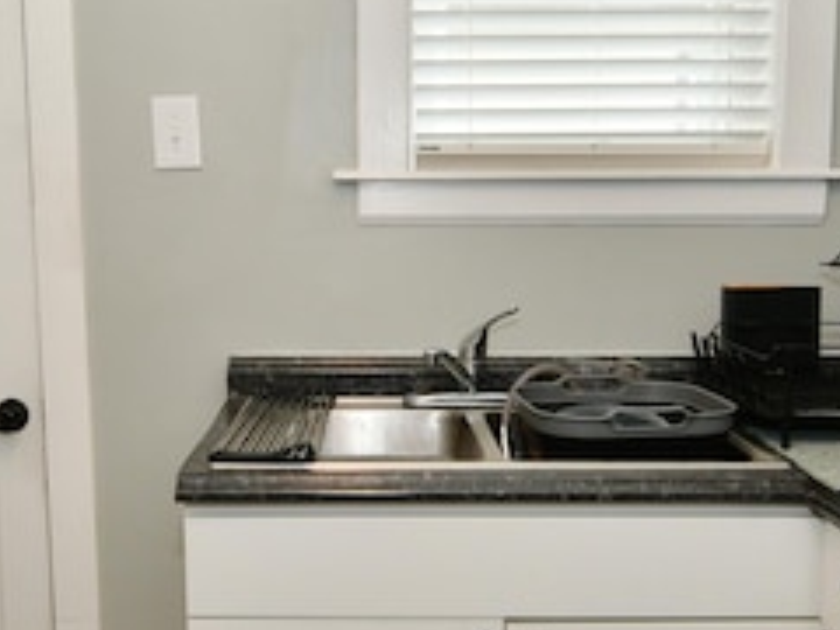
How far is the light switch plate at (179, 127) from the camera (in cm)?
225.6
